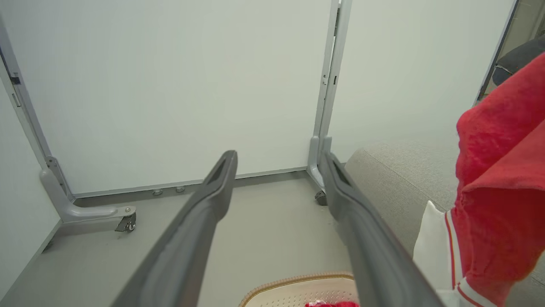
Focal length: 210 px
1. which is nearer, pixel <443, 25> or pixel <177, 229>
Pixel <177, 229>.
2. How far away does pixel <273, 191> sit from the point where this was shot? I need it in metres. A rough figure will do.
0.94 metres.
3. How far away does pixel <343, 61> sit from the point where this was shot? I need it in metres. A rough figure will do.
0.83 metres.
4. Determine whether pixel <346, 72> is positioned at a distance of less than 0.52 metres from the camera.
No.
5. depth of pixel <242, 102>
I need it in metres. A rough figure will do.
0.78 metres.
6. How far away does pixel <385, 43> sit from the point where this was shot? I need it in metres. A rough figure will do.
0.85 metres.
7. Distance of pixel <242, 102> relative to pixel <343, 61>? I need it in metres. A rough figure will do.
0.44 metres.
